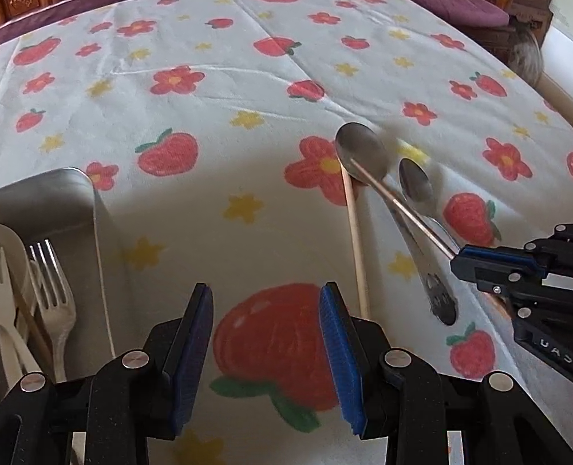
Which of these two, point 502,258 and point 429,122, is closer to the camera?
point 502,258

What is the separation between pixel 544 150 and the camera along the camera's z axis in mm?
300

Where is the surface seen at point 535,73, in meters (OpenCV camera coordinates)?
(1.266, -0.757, 1.302)

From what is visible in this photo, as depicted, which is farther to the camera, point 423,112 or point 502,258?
point 423,112

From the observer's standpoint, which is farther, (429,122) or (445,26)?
(445,26)

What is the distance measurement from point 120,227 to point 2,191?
0.283 ft

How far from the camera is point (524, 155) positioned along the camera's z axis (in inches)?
11.44

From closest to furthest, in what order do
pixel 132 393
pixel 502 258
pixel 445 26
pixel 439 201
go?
pixel 132 393 → pixel 502 258 → pixel 439 201 → pixel 445 26

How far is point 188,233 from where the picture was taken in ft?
0.722

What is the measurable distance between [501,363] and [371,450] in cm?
9.8

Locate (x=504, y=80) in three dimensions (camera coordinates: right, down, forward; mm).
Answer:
(294, -194, 372)

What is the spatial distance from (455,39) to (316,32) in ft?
0.744

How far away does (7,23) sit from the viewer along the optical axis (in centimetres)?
70.1

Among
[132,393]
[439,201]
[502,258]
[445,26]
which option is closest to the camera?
[132,393]

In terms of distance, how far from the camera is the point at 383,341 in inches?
3.65

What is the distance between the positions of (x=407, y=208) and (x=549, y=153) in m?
0.223

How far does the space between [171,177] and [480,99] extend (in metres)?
0.338

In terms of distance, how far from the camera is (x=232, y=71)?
32.6 centimetres

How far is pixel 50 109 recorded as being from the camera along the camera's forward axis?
0.286m

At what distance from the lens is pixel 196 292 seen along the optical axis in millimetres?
113

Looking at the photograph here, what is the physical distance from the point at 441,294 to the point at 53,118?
1.202 feet

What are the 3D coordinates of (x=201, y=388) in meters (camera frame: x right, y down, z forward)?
(-0.043, 0.083, 0.169)

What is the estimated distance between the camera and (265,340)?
186mm
